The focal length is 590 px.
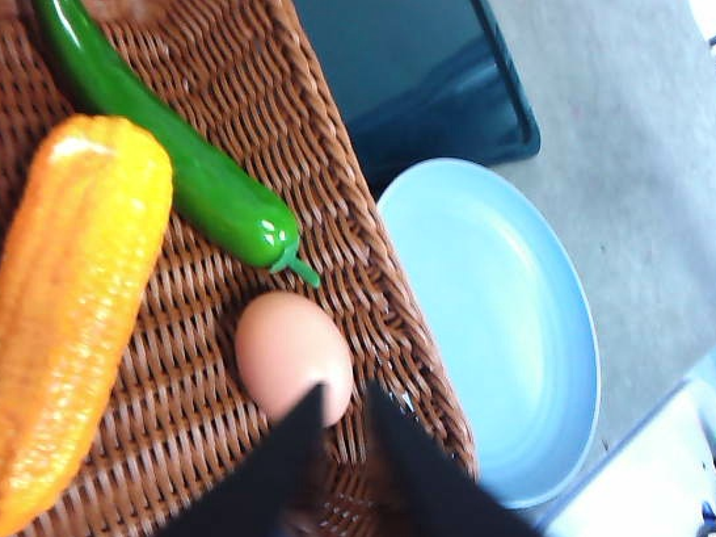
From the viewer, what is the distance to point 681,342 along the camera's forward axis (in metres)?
0.54

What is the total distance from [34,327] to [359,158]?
0.22m

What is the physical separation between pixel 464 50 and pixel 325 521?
0.36m

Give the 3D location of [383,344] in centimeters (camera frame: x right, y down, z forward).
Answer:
(1.1, 3.3, 26.0)

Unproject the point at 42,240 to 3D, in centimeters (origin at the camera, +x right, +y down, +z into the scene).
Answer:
(-9.8, -0.9, 18.5)

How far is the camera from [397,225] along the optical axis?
35.7 centimetres

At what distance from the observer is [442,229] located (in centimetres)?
38.1

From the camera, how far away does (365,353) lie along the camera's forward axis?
0.26 metres

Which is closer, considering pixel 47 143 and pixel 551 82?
pixel 47 143

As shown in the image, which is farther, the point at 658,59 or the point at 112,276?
the point at 658,59

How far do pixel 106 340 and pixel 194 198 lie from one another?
75 mm

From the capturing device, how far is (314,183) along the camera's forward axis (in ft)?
0.86

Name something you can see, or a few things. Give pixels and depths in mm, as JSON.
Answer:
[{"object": "brown wicker basket", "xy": [245, 93], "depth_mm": 273}, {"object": "tan egg", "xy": [294, 356], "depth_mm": 232}, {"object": "corn cob", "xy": [62, 317], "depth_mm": 177}, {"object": "green pepper", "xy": [180, 159], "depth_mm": 238}]

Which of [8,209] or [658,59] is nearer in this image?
[8,209]

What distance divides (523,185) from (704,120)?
1.486 ft

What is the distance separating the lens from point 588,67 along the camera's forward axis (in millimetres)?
593

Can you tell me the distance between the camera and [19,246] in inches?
7.29

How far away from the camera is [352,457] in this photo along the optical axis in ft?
0.88
